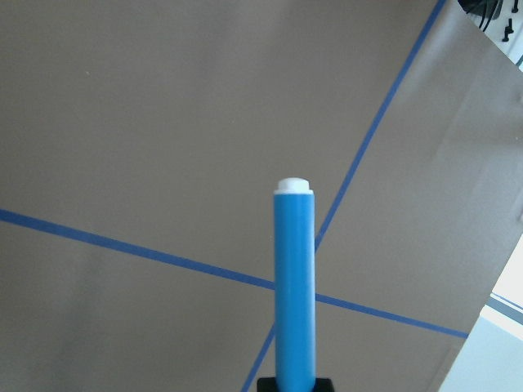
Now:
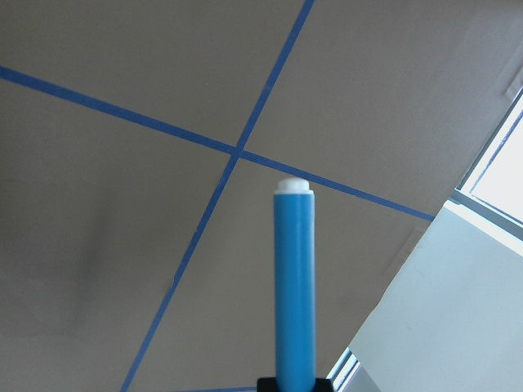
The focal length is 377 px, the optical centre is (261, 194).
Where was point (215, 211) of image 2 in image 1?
[272, 347]
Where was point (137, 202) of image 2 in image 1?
[205, 345]
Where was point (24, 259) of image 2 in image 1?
out of view
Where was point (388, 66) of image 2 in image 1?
[420, 208]
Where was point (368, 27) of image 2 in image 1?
[402, 181]
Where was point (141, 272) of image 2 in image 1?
out of view
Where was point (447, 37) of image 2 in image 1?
[466, 181]
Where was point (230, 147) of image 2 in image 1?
hidden
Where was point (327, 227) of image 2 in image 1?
[371, 352]
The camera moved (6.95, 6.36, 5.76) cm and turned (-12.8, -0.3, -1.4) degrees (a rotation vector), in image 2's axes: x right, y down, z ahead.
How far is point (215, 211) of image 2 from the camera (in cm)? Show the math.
Match in image 1: (272, 347)
Lens distortion: small
Corrected for the turn = (272, 347) rotated by (12.8, 0.3, 1.4) degrees = (271, 256)
Disparity in x = 271 - 215 = 56 px
Pixels from centre = 271 - 261 = 10 px
Depth = (focal length · move right - pixels from centre · move ahead) / disparity = (377 · 6.95 - 10 · 5.76) / 56 = (2620.15 - 57.6) / 56 = 2562.55 / 56 = 45.8 cm
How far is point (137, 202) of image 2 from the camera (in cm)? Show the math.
Match in image 1: (205, 345)
Lens distortion: small
Corrected for the turn = (205, 345) rotated by (12.8, 0.3, 1.4) degrees = (208, 253)
Disparity in x = 208 - 137 = 71 px
Pixels from centre = 208 - 261 = -53 px
Depth = (focal length · move right - pixels from centre · move ahead) / disparity = (377 · 6.95 - (-53) · 5.76) / 71 = (2620.15 - (-305.28)) / 71 = 2925.43 / 71 = 41.2 cm
